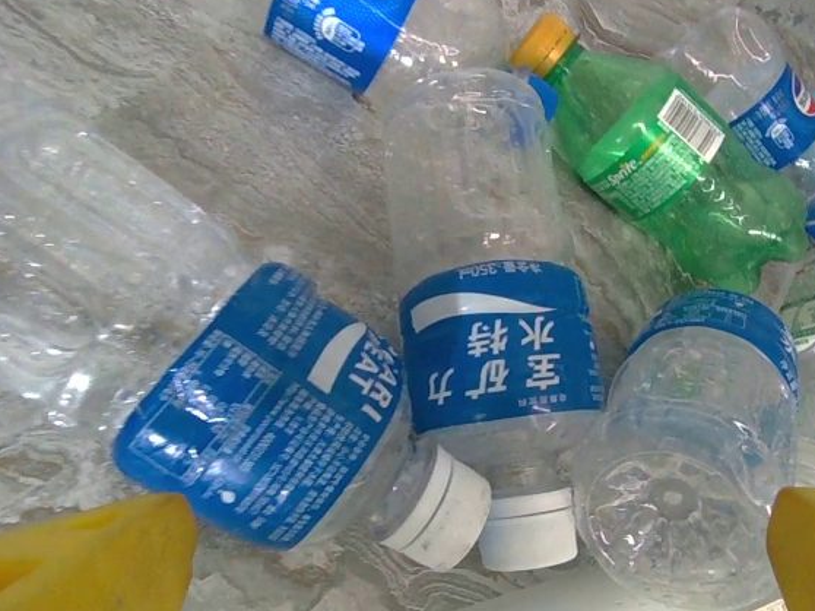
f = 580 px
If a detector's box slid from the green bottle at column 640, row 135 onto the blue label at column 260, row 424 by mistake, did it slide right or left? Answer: Left
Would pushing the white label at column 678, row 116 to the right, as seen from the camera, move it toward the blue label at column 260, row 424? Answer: No
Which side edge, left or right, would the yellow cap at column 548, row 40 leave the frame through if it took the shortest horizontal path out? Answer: Right
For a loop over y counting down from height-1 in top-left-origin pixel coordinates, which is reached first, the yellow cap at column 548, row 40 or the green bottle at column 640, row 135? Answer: The green bottle
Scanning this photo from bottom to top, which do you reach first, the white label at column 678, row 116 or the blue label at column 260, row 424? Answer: The blue label
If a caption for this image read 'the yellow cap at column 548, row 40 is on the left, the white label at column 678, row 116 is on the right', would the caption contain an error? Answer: No
